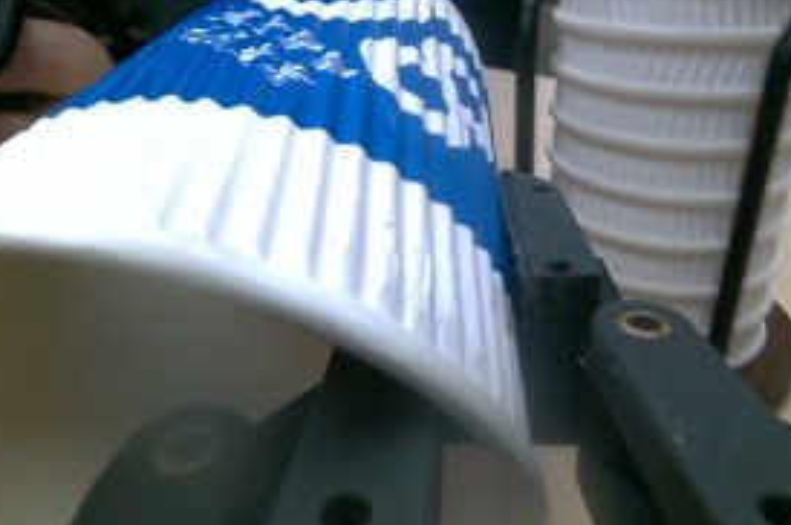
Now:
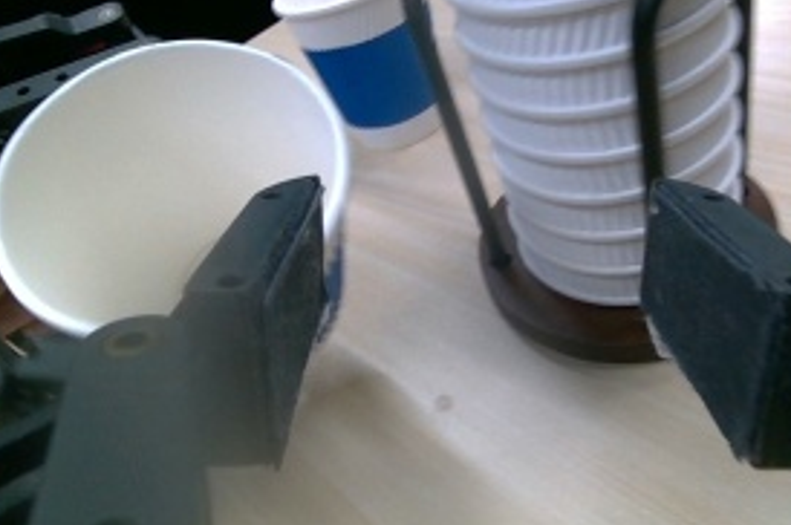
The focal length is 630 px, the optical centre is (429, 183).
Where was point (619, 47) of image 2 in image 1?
[743, 90]
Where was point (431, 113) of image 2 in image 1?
hidden
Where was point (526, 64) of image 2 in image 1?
[647, 91]
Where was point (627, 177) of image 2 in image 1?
[708, 230]
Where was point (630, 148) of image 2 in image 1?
[721, 196]
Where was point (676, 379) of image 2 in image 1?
hidden
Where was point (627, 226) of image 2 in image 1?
[691, 282]
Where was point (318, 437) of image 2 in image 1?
hidden
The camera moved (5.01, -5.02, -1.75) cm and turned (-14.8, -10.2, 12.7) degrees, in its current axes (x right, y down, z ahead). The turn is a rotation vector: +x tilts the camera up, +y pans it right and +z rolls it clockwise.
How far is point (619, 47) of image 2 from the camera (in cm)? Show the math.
Match in image 1: (743, 90)
Lens distortion: small
Without the rotation = (743, 90) rotated by (14.8, 10.2, -12.7) degrees = (883, -208)
Parallax in x = 883 - 619 = 264 px
Pixels from centre = 883 - 429 = 454 px
Depth = (focal length * move right - pixels from centre * move ahead) / parallax = (630 * 5.01 - 454 * (-1.75)) / 264 = (3156.3 - (-794.5)) / 264 = 3950.8 / 264 = 15.0 cm
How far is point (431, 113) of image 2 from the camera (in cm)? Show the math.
Match in image 1: hidden, so can't triangulate
Depth ≈ 34.1 cm
